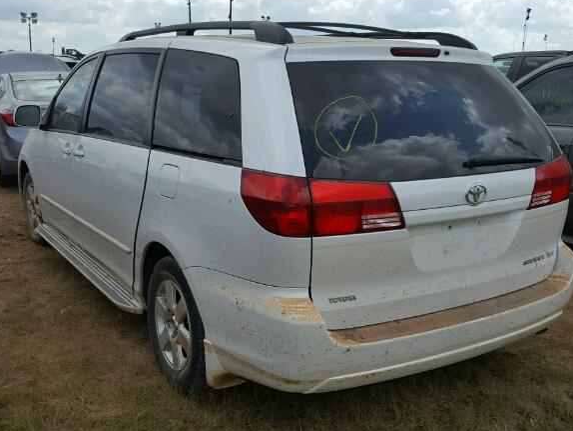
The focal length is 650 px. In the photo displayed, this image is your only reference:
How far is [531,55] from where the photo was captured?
911 cm

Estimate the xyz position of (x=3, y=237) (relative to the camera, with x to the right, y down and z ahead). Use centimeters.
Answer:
(-260, 20, 601)

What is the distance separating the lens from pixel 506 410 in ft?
9.91

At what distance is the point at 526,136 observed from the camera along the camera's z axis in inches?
118

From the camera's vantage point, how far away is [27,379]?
3.31 metres

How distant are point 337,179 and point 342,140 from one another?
17 cm

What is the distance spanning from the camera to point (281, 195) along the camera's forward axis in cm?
239

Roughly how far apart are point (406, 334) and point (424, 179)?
61 cm

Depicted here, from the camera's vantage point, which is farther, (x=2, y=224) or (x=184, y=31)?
(x=2, y=224)

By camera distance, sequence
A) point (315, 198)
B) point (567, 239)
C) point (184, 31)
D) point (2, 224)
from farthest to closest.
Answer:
point (2, 224), point (567, 239), point (184, 31), point (315, 198)

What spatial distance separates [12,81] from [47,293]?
5216 mm

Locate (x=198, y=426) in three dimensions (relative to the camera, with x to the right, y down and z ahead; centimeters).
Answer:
(-39, 93, 289)

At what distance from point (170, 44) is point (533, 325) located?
2.27m

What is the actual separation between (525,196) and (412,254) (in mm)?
667

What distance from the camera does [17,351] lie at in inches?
143

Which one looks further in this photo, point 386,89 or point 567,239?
point 567,239

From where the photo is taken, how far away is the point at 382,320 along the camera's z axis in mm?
2564

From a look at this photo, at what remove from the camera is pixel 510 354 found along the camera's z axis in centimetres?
360

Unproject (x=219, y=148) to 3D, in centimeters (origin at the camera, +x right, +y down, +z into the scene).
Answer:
(-29, -28, 276)

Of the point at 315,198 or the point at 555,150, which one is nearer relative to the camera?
the point at 315,198

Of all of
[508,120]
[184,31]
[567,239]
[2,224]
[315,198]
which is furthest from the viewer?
[2,224]

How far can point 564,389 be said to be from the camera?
3.24m

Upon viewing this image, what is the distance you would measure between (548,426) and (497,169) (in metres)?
1.18
